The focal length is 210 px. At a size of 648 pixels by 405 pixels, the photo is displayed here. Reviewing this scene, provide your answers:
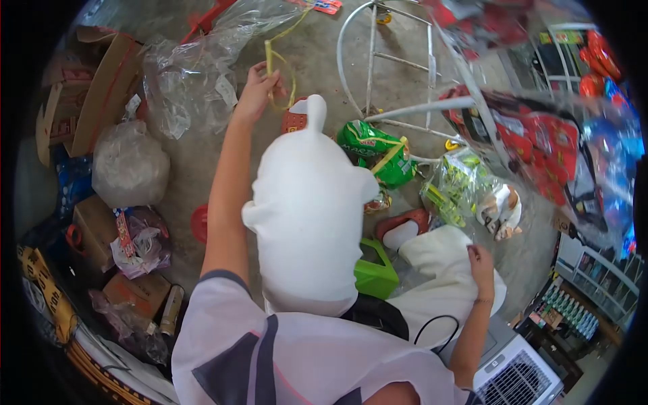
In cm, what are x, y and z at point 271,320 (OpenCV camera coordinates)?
(-5.7, 10.6, 16.6)

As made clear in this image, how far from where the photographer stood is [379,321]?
0.322m

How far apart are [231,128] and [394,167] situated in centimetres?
42.8

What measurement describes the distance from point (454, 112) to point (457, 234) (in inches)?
19.54

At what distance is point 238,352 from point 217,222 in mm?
218

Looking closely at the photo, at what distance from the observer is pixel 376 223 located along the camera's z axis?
0.771 m

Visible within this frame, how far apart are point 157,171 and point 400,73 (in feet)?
2.779

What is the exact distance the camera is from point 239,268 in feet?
0.931

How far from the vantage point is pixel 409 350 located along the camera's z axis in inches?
8.33

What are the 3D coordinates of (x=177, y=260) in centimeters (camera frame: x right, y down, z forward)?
(-65.4, 22.6, 67.1)

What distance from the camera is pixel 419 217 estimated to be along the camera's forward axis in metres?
0.740

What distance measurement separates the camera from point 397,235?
0.744m

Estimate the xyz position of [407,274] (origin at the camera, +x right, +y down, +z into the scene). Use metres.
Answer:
(0.307, 0.280, 0.791)

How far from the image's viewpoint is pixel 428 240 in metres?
0.674

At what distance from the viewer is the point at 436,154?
2.363 feet

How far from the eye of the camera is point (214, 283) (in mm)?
188

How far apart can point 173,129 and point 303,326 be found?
0.510m
